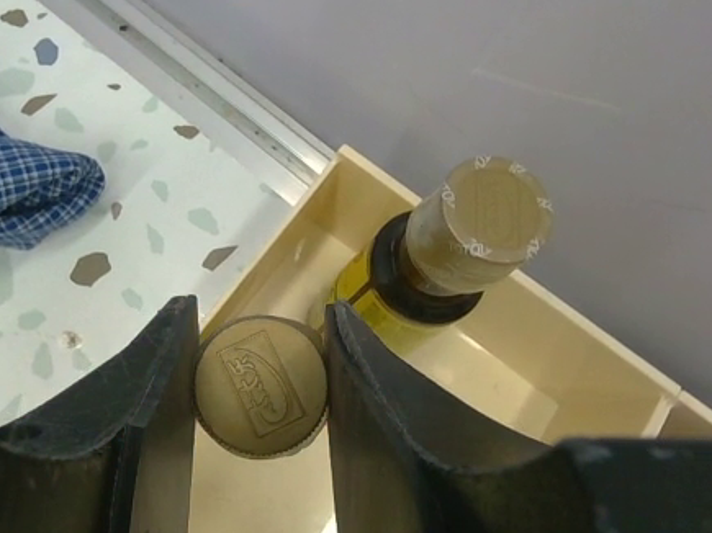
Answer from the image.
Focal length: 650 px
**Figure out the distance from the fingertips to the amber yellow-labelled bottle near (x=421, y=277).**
It measures 52 mm.

